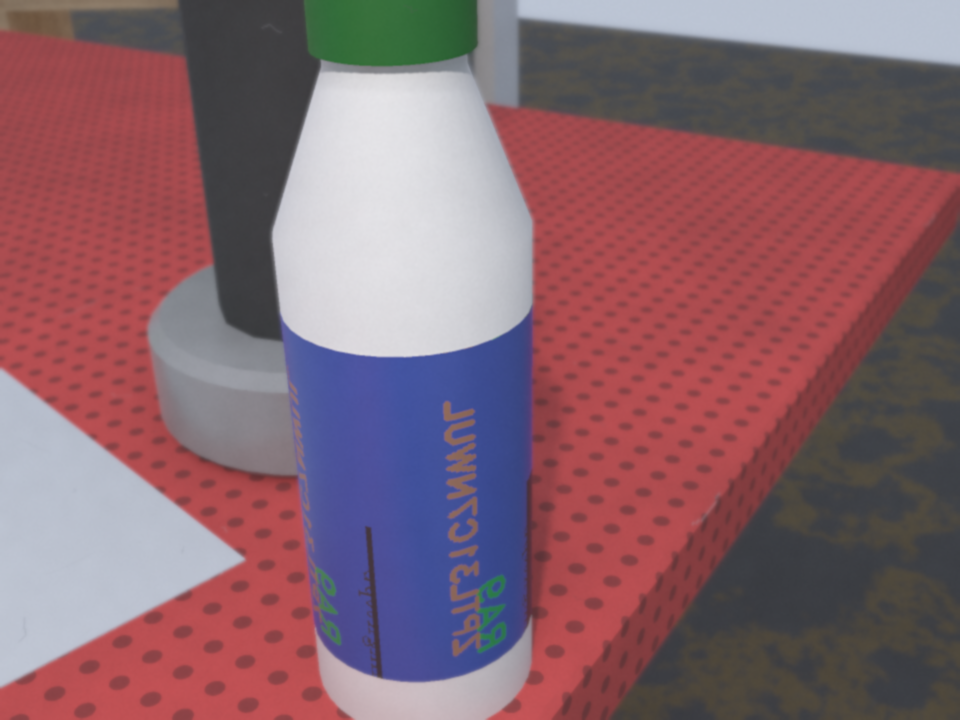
<question>how far the bottle at (409,366) from the point at (282,274)
Answer in inches.</question>
<answer>approx. 1.2 inches</answer>
<question>Check the photo: how much farther is the point at (150,405) than the bottle at (409,366)? Answer in inches.</question>
<answer>approx. 6.7 inches</answer>
<question>Using depth, how far is the point at (702,317) from the point at (865,185)? Answer in inches.</question>
<answer>approx. 6.8 inches</answer>
<question>Estimate depth: the point at (835,368). Answer in inches.</question>
<answer>approx. 16.3 inches</answer>
